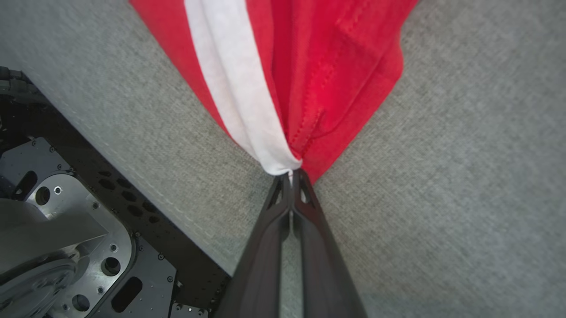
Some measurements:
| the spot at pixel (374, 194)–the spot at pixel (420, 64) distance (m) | 0.049 |
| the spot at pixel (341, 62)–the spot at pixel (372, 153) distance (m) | 0.036 |
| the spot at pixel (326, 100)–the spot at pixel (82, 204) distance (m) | 0.302 |
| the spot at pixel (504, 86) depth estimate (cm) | 7.3 |
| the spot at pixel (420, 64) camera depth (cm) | 7.6 |
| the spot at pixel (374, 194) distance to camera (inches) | 3.3 |
